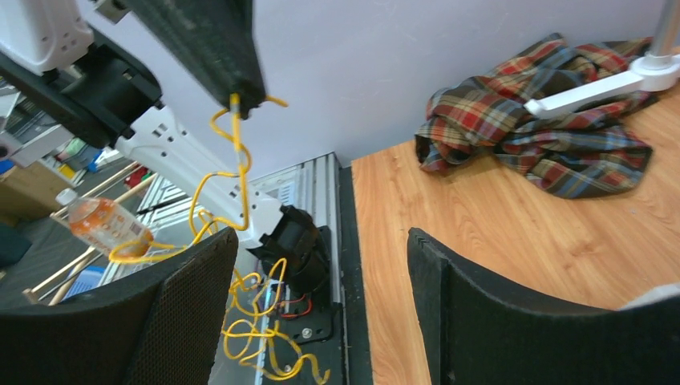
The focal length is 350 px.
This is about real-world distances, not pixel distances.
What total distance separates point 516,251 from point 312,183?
0.404 m

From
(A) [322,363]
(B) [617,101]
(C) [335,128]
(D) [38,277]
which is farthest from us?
(D) [38,277]

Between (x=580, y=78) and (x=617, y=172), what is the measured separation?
18.1 centimetres

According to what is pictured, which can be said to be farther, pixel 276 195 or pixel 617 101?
pixel 276 195

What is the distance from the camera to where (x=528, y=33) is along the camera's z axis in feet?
1.969

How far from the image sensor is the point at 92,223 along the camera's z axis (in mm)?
690

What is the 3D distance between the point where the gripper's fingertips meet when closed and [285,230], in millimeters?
303

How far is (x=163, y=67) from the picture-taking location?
620 mm

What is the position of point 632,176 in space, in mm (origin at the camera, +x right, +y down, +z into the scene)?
(383, -18, 442)

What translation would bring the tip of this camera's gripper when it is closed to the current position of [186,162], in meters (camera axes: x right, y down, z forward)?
(-0.162, -0.051, 0.236)

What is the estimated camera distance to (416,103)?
0.688 metres

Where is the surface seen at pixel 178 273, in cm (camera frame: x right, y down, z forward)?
(-4.3, 2.2, 9.2)

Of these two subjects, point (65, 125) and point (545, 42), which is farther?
point (545, 42)

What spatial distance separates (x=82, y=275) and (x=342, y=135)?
1.031m

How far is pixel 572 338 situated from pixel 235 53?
96 mm

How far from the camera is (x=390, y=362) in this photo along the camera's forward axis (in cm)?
41.8

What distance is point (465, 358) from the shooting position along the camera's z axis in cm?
8.3

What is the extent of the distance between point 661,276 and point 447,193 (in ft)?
0.893

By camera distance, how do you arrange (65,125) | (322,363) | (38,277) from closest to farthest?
(65,125)
(322,363)
(38,277)

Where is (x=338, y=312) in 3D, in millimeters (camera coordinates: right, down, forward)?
(3, 175, 493)

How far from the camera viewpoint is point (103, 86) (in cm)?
34.3

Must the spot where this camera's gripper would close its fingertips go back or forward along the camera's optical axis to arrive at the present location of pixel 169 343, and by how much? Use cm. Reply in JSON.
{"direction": "back", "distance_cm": 6.2}

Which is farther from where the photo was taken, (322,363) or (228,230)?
(322,363)

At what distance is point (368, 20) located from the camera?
57.9 centimetres

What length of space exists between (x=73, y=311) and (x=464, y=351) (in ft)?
0.268

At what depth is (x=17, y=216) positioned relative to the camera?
3.406 m

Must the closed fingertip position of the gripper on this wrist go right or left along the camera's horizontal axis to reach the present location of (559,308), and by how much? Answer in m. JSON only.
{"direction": "right", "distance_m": 0.048}
